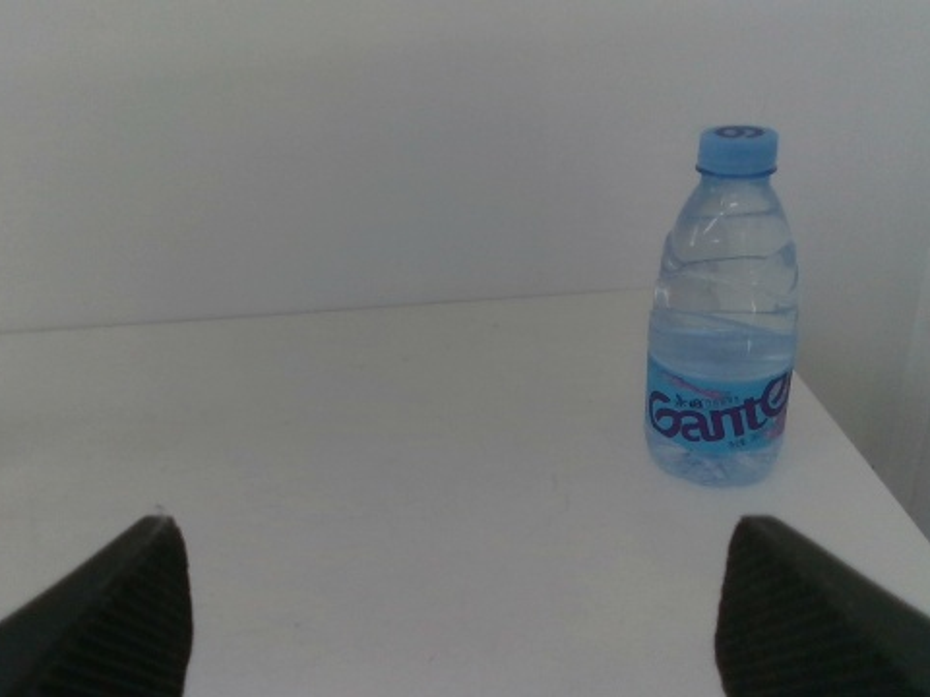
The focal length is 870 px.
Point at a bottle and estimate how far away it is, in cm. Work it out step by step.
Position in the image: (721, 361)
Endpoints: (715, 485), (732, 127)
Apparent span = √((732 - 715)² + (485 - 127)²) = 358 px
Physical span ≈ 15.9 cm
Depth = focal length × physical span / apparent span = 870 × 15.9 / 358 = 38.6 cm
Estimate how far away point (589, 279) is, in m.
0.613
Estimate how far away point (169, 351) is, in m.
0.591
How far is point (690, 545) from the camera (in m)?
0.373
